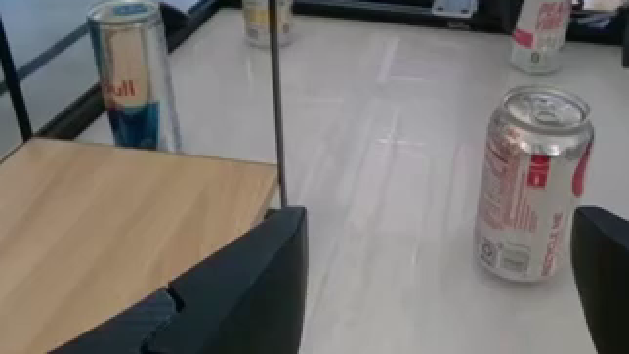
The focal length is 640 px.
Which way should I jog the tool to line it up with the Coke can at (536, 184), left or right?
Answer: Right
What is the distance between the camera and the Coke can at (536, 184) (cm)?
Answer: 38 cm
